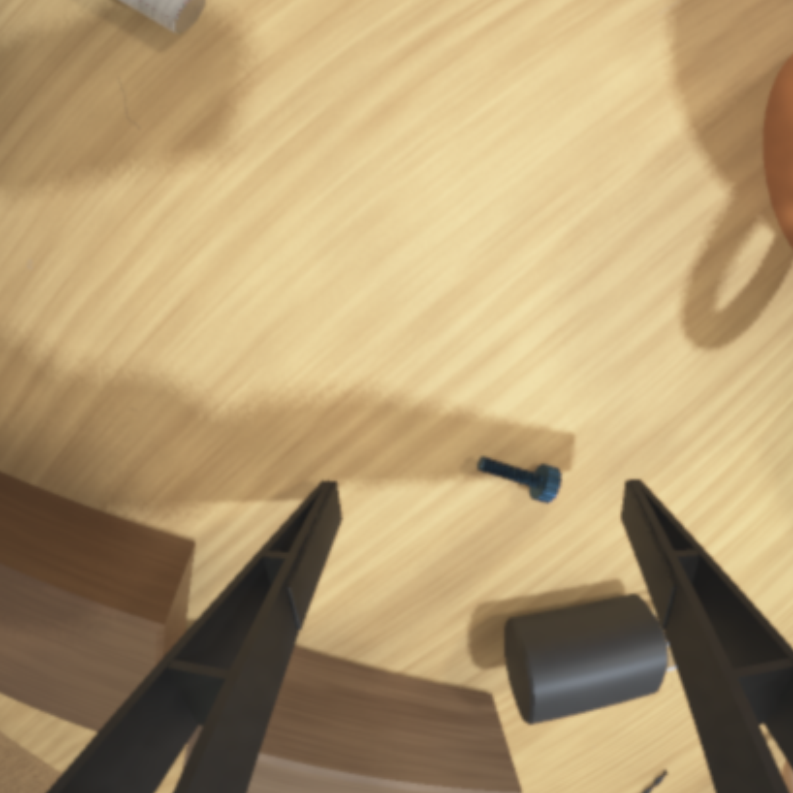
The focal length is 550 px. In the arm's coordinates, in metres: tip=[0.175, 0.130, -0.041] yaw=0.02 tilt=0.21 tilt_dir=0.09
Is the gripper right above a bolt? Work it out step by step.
Bolt: pixel (538, 477)
Spot straight below the gripper: (468, 470)
Error right in the picture ~ 0.016 m
Error up in the picture ~ -0.001 m
Picture right, in the arm's axes = (cos(yaw), sin(yaw)) = (cos(0.02), sin(0.02)) = (1.000, 0.020)
Picture up, in the arm's axes = (-sin(yaw), cos(yaw)) = (-0.020, 1.000)
Move = error right * picture right + error up * picture up = 0.016 * (1.000, 0.020) + (-0.001) * (-0.020, 1.000) = (0.016, -0.001) m
New position = tip + move = (0.175, 0.130) + (0.016, -0.001) = (0.191, 0.129) m
Length of the move = sqrt(0.016**2 + (-0.001)**2) = 0.016 m
Lined up (within 0.02 m)? 0.016 < 0.02, so yes
